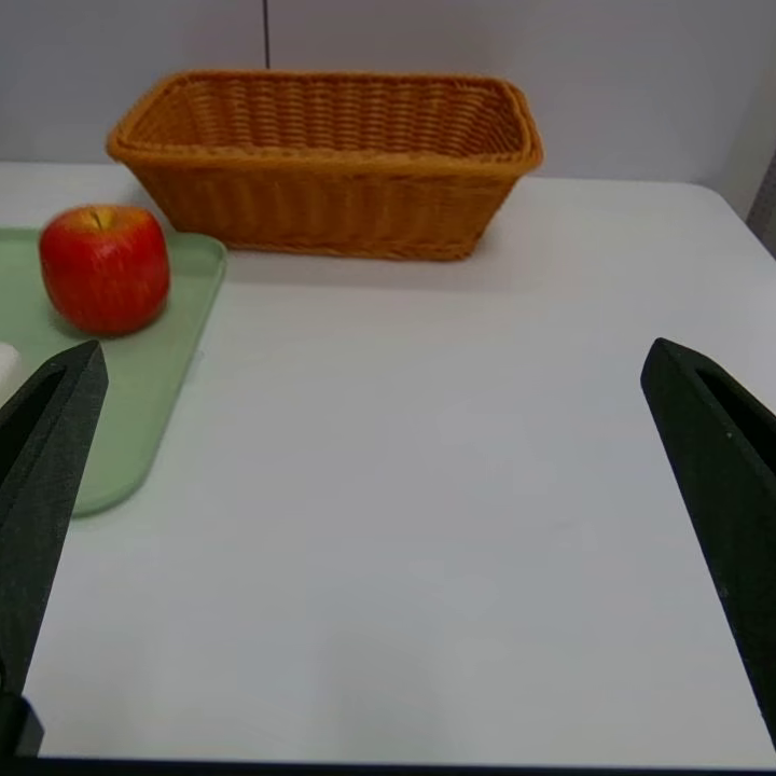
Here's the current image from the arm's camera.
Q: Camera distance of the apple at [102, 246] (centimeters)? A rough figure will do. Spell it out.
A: Forty centimetres
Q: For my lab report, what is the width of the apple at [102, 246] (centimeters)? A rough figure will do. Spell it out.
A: Seven centimetres
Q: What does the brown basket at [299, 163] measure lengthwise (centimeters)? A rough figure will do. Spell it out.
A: Twenty-seven centimetres
